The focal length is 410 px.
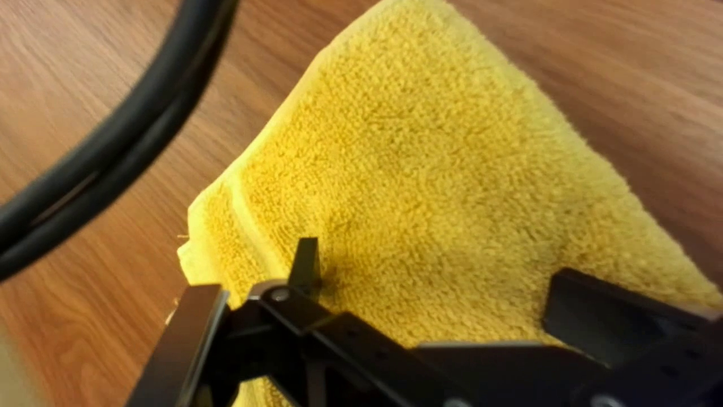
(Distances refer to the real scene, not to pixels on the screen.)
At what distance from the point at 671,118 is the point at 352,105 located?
4.45 inches

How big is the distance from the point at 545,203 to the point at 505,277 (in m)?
0.03

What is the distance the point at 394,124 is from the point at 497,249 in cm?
6.1

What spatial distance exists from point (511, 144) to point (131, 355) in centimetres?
23.0

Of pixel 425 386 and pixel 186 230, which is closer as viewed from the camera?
pixel 425 386

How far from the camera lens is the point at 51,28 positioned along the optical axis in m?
0.29

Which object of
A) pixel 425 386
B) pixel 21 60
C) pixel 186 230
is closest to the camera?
pixel 425 386

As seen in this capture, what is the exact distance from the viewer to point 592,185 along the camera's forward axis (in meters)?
0.14

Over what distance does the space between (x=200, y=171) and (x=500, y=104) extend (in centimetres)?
15.6

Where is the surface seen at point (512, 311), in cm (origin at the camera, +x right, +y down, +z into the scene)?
(5.3, 3.7, 14.7)

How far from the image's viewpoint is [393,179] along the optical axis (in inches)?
6.42

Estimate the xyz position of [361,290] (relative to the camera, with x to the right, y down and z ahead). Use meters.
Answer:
(0.000, 0.034, 0.164)

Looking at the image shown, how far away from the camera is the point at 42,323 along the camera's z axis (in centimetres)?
27.1

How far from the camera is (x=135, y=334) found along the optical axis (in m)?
0.23

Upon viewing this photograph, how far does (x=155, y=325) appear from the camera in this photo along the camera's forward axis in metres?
0.23

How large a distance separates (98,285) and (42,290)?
56 millimetres

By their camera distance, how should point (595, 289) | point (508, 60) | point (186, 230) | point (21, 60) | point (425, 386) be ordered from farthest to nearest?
point (21, 60)
point (186, 230)
point (508, 60)
point (595, 289)
point (425, 386)

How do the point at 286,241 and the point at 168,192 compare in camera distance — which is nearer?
the point at 286,241

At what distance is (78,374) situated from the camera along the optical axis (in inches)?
9.94

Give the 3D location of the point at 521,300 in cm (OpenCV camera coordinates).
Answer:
(5.6, 3.4, 14.6)

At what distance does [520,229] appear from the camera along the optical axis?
146 mm

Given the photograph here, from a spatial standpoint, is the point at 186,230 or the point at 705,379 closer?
the point at 705,379

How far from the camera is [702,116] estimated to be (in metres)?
0.14
